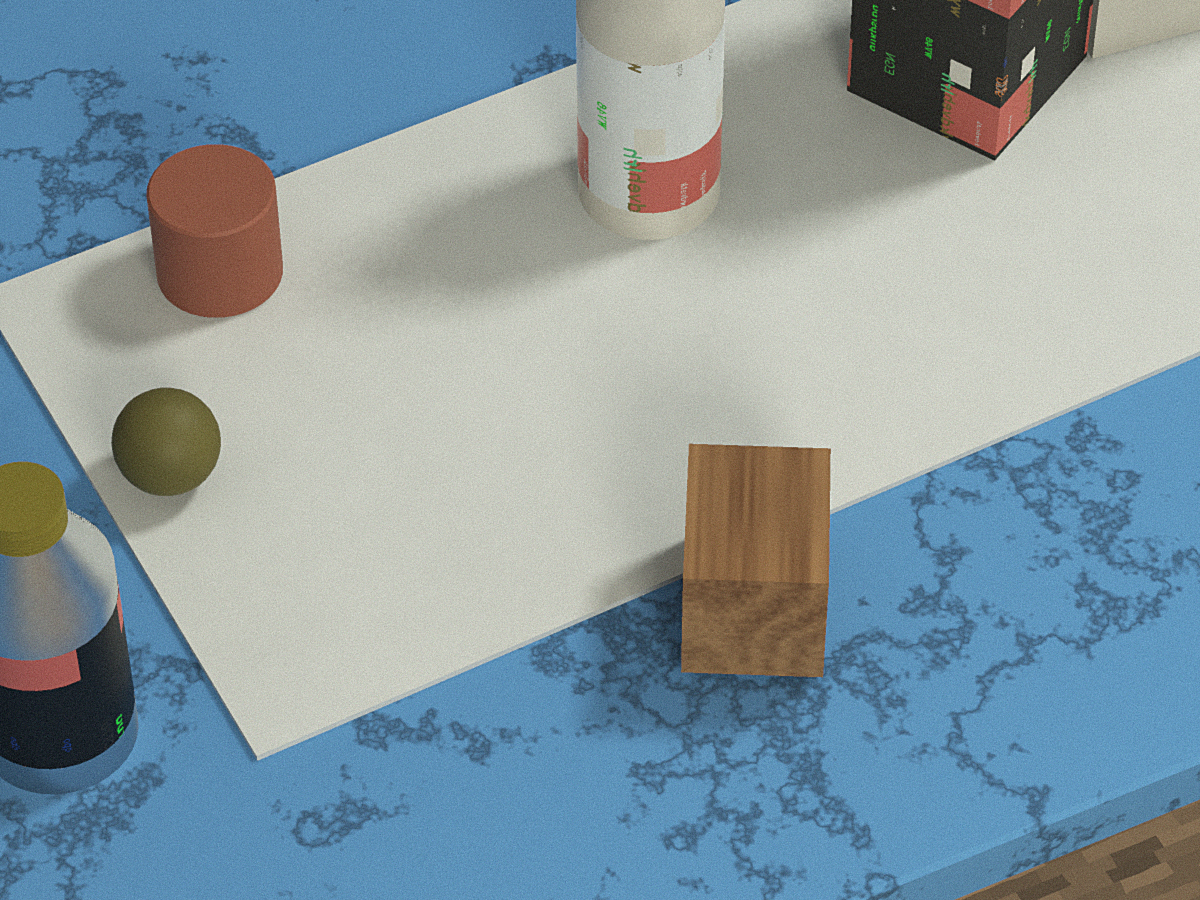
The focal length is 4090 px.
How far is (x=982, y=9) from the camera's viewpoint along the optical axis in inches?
61.23

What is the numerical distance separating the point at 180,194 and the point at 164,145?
0.298 ft

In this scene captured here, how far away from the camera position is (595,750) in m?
1.429

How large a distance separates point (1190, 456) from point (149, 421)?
38.4 cm

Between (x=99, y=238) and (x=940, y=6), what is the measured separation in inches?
13.29

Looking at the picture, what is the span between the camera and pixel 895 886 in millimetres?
1394

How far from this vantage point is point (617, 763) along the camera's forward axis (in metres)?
1.425

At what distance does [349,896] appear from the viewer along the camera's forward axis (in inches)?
54.72

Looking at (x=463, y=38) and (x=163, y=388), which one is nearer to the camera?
(x=163, y=388)

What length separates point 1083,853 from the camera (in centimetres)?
217.3

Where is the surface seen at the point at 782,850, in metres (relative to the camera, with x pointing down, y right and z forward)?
(0.137, 0.063, 1.401)

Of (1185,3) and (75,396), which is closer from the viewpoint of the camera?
(75,396)

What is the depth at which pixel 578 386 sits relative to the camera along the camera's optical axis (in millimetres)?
1534

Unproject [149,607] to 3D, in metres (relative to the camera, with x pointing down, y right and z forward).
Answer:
(0.057, -0.162, 1.471)

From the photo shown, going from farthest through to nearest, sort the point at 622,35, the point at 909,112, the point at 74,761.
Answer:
the point at 909,112 → the point at 622,35 → the point at 74,761

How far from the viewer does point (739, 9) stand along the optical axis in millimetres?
1666

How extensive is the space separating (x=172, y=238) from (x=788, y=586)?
28.5 centimetres
